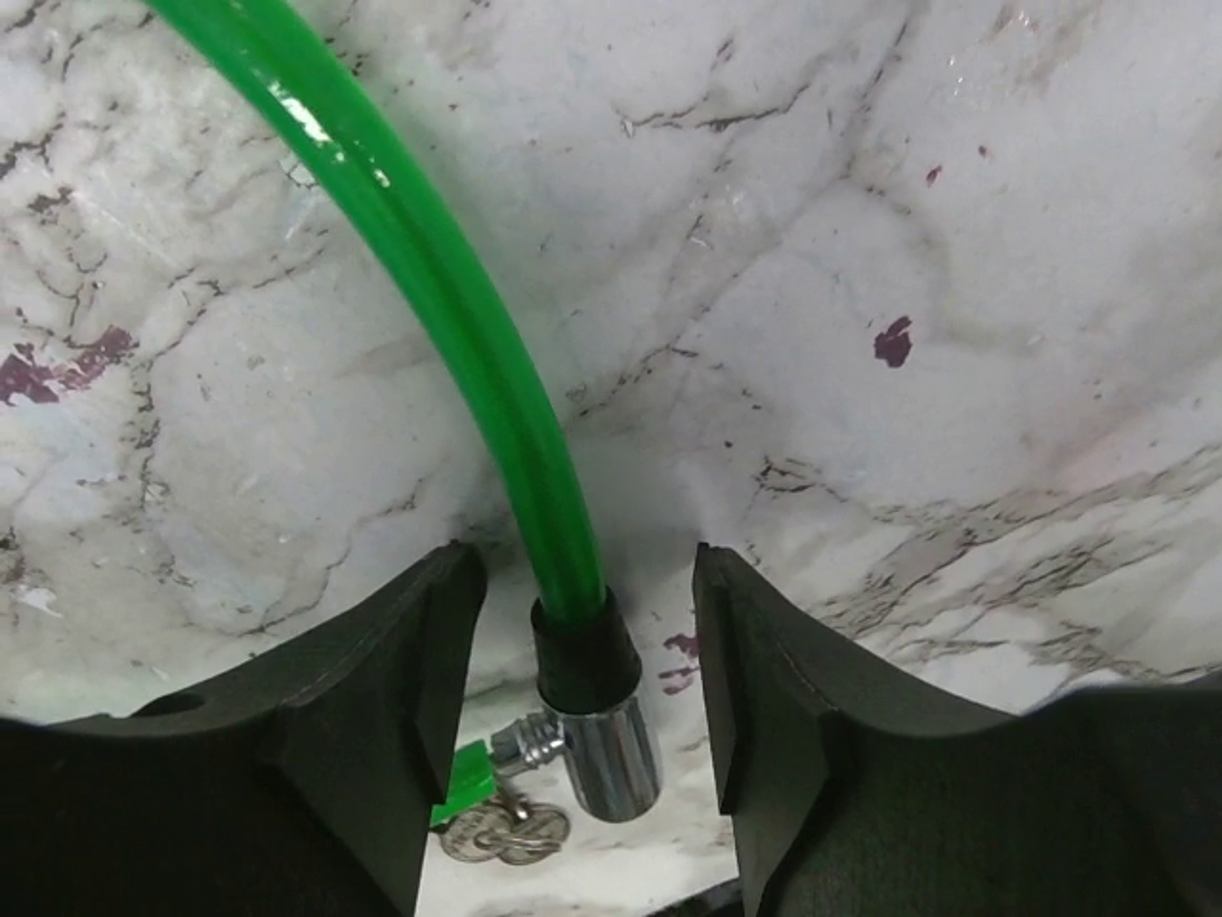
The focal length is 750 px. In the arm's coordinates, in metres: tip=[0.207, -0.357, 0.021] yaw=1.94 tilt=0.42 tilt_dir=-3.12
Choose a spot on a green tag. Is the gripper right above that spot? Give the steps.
Green tag: pixel (464, 780)
Where the gripper would land: (583, 562)
Error right in the image ≈ -0.027 m
Error up in the image ≈ -0.044 m
Image right, in the arm's axes = (cos(yaw), sin(yaw)) = (cos(1.94), sin(1.94)) = (-0.361, 0.933)
Image up, in the arm's axes = (-sin(yaw), cos(yaw)) = (-0.933, -0.361)
Move = error right * image right + error up * image up = -0.027 * (-0.361, 0.933) + (-0.044) * (-0.933, -0.361) = (0.051, -0.009) m
Goal = tip + move = (0.207, -0.357) + (0.051, -0.009) = (0.258, -0.366) m
Distance to move = sqrt(0.051^2 + (-0.009)^2) = 0.052 m
Lined up (within 0.02 m)? 0.052 >= 0.02, so no
